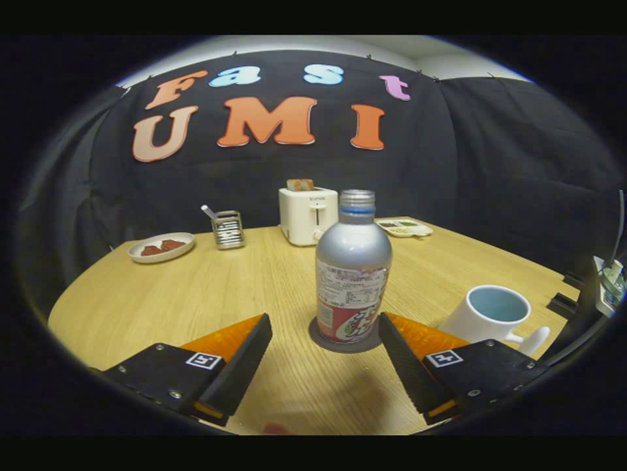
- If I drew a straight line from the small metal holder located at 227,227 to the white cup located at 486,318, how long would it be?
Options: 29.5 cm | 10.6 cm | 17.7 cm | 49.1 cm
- 49.1 cm
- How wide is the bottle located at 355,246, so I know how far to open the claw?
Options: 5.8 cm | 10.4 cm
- 5.8 cm
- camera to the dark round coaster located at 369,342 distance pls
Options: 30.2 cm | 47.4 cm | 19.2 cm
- 19.2 cm
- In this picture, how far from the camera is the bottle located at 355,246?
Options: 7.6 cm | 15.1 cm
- 15.1 cm
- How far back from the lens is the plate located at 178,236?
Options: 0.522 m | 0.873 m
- 0.522 m
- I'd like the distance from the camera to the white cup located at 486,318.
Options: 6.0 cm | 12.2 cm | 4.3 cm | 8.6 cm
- 12.2 cm
